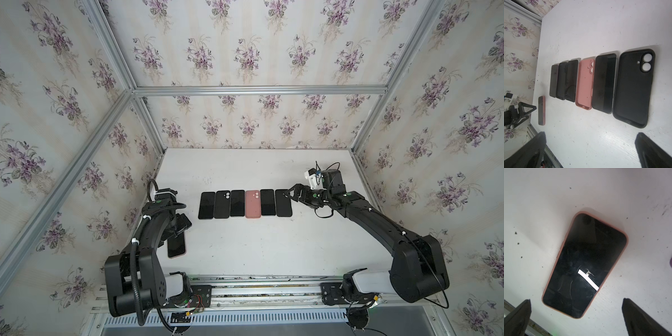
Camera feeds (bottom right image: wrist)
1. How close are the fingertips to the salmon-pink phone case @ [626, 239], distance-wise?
3.5 inches
